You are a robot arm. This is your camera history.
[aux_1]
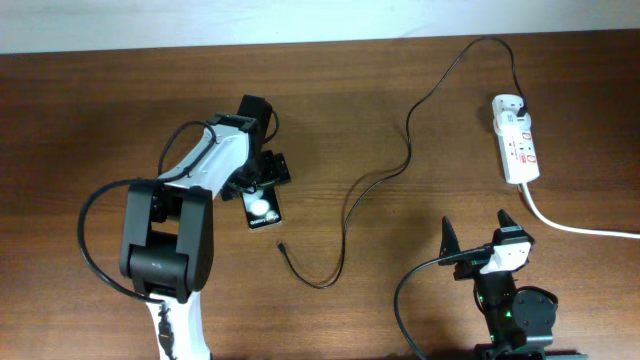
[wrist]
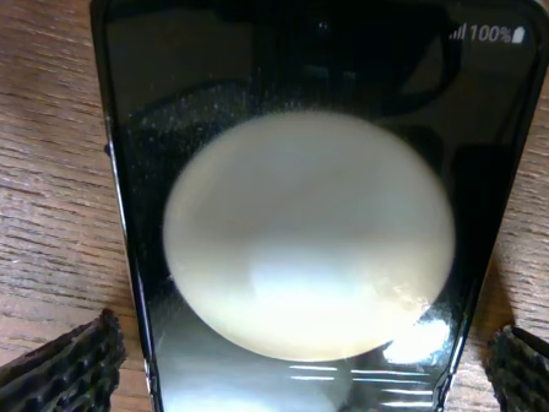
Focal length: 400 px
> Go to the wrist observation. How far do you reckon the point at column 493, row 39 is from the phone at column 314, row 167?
about 3.6cm
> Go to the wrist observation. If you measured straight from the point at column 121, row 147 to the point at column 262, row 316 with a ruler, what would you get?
about 4.2cm
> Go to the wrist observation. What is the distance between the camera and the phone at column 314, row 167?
about 7.0cm
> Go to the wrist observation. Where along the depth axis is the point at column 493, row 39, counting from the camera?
about 6.1cm
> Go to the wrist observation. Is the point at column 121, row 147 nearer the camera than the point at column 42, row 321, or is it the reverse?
the point at column 121, row 147
